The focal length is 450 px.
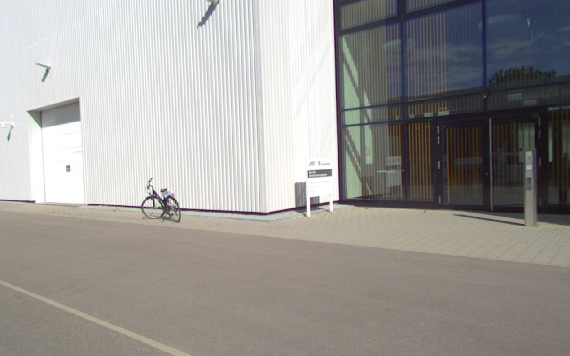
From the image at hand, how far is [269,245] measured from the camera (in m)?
8.19

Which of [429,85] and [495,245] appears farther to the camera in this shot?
[429,85]

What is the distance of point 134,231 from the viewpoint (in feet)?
34.5

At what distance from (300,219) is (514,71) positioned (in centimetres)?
634

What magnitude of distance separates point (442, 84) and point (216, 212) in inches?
280

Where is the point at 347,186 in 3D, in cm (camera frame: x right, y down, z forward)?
(201, 27, 1517)

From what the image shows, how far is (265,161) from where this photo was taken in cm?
1173

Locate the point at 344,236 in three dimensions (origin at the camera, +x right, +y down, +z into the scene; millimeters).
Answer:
(1106, 1087, 8869)

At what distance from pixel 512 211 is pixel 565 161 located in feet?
5.24

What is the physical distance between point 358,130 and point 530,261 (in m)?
8.38

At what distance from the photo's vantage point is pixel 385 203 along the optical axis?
45.9ft

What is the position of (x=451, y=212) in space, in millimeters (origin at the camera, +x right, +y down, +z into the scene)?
(4251, 867, 12319)

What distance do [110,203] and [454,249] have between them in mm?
12565

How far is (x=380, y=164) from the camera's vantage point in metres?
17.4

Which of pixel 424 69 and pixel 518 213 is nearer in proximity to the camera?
pixel 518 213

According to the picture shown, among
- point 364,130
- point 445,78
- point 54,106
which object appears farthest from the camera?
point 54,106

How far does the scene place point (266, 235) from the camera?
9276 millimetres

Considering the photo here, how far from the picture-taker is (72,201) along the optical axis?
1901 cm

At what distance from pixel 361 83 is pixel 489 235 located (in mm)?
8748

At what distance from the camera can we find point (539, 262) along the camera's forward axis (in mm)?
6471

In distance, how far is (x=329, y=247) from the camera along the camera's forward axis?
25.7ft

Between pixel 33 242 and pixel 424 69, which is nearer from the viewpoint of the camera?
pixel 33 242

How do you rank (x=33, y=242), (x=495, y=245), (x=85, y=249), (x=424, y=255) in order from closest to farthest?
(x=424, y=255) < (x=495, y=245) < (x=85, y=249) < (x=33, y=242)
